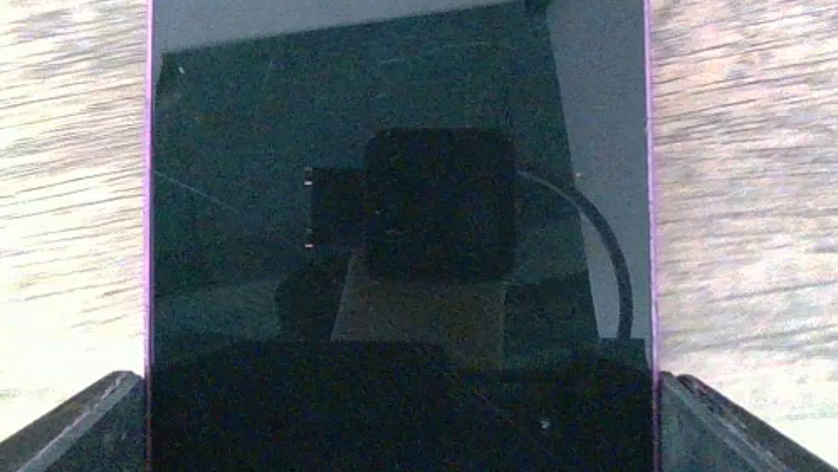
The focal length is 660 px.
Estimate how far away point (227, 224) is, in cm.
9.0
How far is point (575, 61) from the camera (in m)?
0.090
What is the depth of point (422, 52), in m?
0.090
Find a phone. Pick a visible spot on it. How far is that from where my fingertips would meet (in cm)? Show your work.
Where the fingertips would meet: at (402, 414), depth ≈ 9.5 cm
Phone: at (400, 294), depth ≈ 8.9 cm
Forward = object depth - fingertip depth = 8.9 - 9.5 = -0.6 cm
Right of the fingertips ≈ 0.0 cm
Down from the fingertips ≈ -1.9 cm
Straight-line distance = √(forward² + right² + down²) = √((-0.6)² + 0.0² + (-1.9)²) = 2.0 cm
